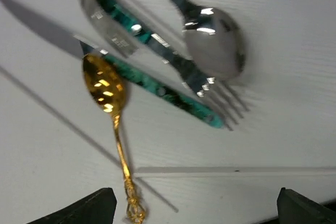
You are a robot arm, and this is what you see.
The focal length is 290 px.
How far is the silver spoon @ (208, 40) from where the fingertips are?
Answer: 11.5cm
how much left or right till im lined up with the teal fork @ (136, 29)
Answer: left by 4.7cm
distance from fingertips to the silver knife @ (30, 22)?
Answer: 22.9cm
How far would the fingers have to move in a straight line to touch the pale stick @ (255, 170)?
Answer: 11.0cm
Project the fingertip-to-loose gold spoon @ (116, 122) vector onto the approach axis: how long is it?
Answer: 11.0cm
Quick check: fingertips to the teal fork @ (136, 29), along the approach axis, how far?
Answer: 14.0cm
